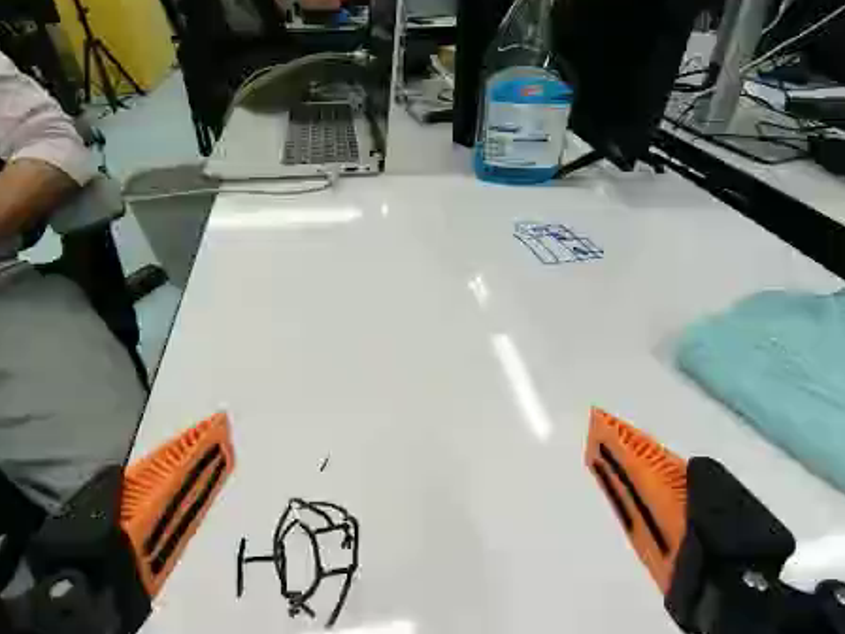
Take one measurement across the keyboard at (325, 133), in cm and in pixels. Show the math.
True size ≈ 9.6 cm
Edges: (288, 135), (356, 132)
Size in the image = √((356 - 288)² + (135 - 132)²) = 68 px
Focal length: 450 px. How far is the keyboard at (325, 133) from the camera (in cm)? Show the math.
Depth = focal length · true size / size in the image = 450 · 9.6 / 68 = 63.5 cm
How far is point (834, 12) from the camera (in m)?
0.585
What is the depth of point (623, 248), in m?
0.451
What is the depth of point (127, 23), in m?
2.825
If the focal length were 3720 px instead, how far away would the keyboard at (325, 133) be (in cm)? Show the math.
Depth = focal length · true size / size in the image = 3720 · 9.6 / 68 = 525.2 cm
